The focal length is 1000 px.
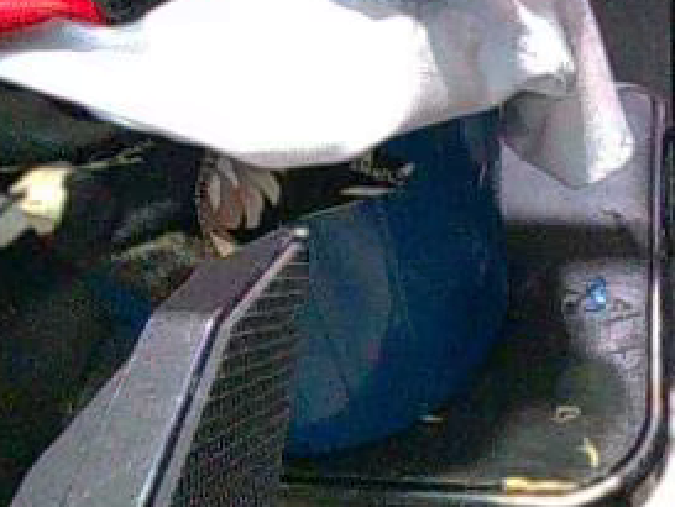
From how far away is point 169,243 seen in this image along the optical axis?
0.436 metres

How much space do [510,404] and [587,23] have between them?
235mm

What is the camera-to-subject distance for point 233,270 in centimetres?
10.3

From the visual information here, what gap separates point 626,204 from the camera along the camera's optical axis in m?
0.669

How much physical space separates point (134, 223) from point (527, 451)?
0.274 meters

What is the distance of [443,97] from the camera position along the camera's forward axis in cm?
39.8

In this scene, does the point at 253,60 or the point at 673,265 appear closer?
the point at 253,60

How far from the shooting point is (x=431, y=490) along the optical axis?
58.8 cm

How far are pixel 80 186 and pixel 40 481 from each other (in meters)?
0.343

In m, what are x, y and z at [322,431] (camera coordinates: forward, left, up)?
(0.601, 0.007, -0.100)

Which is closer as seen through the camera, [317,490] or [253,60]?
[253,60]

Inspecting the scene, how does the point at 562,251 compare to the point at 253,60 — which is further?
the point at 562,251

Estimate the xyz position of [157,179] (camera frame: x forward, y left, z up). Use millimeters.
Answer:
(416, 71, 31)

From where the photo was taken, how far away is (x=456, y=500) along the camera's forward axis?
0.583m

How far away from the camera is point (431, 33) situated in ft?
1.270

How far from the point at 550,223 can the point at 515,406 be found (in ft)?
0.464

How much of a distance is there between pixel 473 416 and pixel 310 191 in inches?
9.02

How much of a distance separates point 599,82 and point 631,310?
0.541ft

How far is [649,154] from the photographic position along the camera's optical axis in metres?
0.686

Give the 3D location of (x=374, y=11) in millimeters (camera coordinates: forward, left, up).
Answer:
(376, -14, 92)

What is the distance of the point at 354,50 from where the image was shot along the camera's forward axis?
14.72 inches
